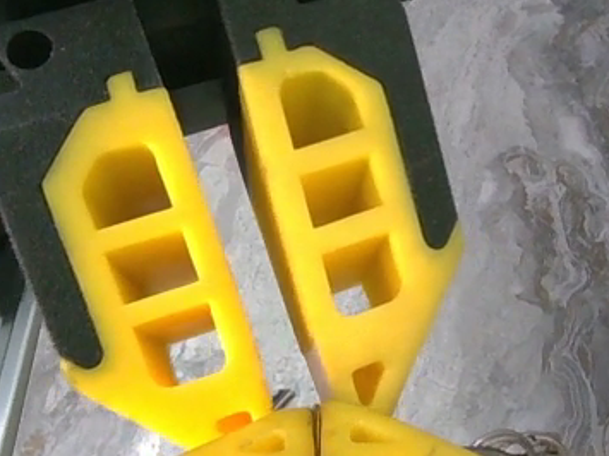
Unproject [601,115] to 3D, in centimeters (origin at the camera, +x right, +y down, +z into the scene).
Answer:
(17.5, -6.6, 39.0)

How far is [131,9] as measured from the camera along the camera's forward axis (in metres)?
0.097

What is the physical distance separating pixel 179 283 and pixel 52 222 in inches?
0.92

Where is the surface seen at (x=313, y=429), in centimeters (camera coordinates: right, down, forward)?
(0.1, 2.5, 8.4)

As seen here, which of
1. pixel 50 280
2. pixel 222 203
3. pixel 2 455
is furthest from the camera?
pixel 222 203

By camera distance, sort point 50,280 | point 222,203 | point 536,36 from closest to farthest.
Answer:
1. point 50,280
2. point 222,203
3. point 536,36

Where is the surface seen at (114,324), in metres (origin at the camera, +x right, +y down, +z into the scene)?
(-0.026, 0.013, 0.093)

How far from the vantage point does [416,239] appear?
0.326 ft

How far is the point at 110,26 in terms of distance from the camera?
0.096 m

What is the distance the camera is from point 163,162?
94 mm

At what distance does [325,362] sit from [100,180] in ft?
0.136

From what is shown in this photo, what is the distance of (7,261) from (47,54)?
32.2 centimetres

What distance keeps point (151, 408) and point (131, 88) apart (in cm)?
4.5

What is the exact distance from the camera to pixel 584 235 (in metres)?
0.345

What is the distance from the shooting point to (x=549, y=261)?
13.37 inches

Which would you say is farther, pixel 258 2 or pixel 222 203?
pixel 222 203

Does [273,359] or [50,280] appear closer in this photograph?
[50,280]

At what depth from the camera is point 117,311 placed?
93mm

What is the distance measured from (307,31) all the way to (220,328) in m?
0.044

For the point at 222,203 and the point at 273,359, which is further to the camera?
the point at 222,203

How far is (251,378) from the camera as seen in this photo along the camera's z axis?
0.096 m

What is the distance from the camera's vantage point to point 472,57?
0.437 metres

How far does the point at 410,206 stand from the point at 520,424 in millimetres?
230
